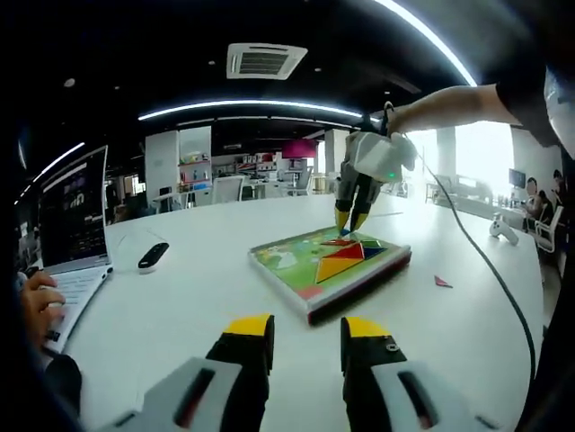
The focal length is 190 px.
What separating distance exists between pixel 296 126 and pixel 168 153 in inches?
149.50

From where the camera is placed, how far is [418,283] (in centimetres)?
23.2

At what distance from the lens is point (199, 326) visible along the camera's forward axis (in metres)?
0.17

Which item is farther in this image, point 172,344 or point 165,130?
point 165,130

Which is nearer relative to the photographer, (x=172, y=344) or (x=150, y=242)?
(x=172, y=344)

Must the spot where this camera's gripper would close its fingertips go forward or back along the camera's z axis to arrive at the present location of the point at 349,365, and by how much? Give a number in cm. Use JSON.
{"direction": "back", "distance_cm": 5.7}

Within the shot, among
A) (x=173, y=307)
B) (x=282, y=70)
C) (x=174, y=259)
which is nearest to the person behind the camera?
(x=173, y=307)

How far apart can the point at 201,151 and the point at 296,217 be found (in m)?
3.69

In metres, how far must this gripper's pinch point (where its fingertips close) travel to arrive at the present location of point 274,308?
0.09

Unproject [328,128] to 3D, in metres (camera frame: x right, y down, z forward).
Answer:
(0.812, -3.211, 5.236)

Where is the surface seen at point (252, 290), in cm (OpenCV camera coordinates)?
(-6.6, 7.8, 23.9)

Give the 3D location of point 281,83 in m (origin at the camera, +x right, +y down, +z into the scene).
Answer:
(-0.364, -2.610, 2.572)

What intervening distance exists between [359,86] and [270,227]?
362.4 centimetres

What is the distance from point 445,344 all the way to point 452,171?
474.6cm

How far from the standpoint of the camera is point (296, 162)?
10.965 ft

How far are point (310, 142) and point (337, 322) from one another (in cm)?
340.3

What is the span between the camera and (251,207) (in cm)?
81.6

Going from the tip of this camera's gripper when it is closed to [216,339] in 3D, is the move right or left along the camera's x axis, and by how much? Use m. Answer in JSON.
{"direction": "left", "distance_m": 0.083}

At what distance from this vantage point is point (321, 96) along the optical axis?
3.19m

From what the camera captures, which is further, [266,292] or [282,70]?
[282,70]

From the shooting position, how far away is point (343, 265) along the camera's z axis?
25.3 centimetres

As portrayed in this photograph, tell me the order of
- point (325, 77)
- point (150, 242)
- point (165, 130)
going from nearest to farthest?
point (150, 242) → point (325, 77) → point (165, 130)

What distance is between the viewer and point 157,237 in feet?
1.48

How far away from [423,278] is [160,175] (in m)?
5.41

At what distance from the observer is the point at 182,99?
236.0 centimetres

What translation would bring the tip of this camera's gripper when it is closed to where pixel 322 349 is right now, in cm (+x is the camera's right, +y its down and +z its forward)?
(2.1, 5.6, 2.3)

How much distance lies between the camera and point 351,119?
4.57 metres
